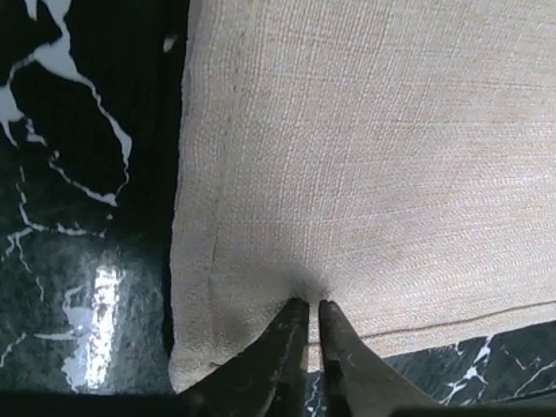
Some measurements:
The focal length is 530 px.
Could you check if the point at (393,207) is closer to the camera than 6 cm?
no

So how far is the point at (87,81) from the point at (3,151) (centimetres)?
1.9 cm

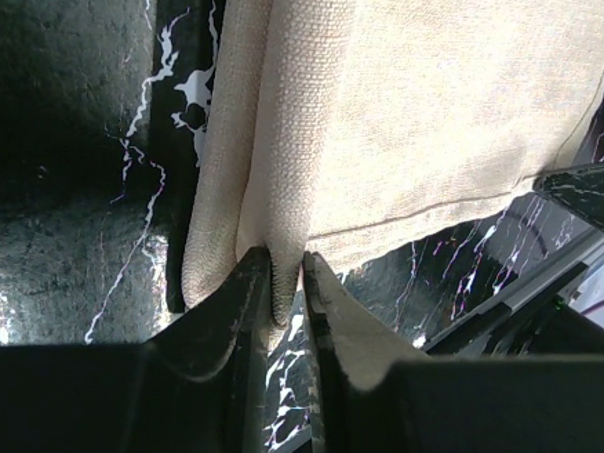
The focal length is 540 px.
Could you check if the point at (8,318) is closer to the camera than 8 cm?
no

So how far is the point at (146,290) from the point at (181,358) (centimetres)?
8.2 cm

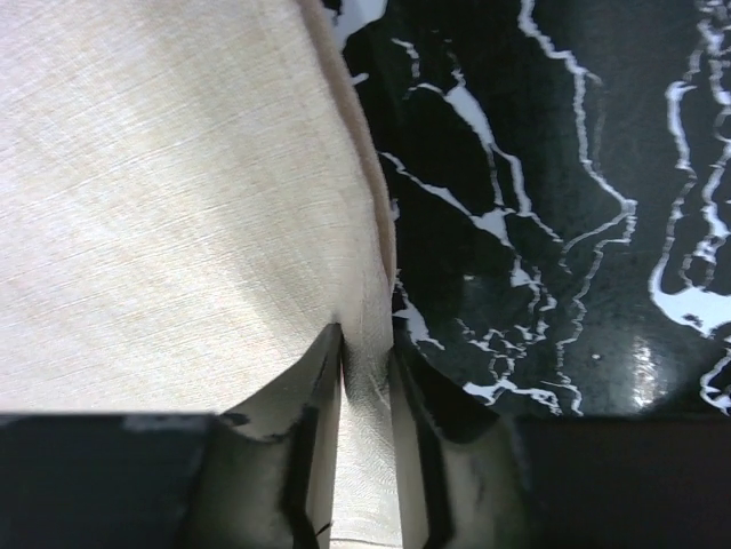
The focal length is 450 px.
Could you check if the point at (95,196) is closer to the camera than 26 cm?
yes

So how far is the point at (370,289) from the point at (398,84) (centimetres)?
5.7 cm

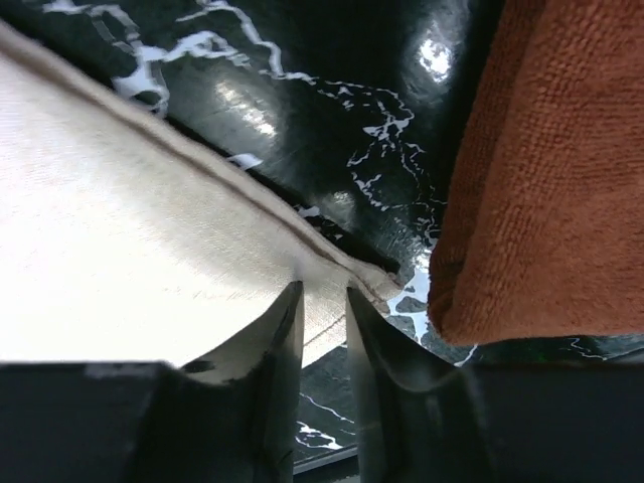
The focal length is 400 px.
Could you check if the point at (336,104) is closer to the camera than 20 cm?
yes

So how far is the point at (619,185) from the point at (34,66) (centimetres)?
13.9 cm

